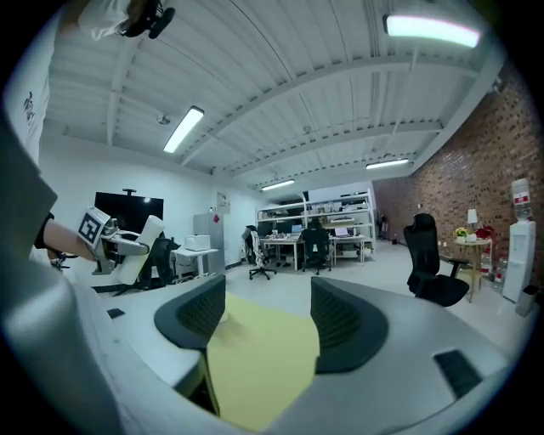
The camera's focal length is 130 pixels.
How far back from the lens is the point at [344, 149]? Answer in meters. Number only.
2.61
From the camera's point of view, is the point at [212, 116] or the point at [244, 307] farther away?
point at [212, 116]
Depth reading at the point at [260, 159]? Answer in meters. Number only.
3.10
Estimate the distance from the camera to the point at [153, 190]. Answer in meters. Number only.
2.12
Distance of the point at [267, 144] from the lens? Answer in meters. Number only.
2.55
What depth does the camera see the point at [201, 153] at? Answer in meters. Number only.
2.59
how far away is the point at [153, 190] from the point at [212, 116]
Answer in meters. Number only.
1.90
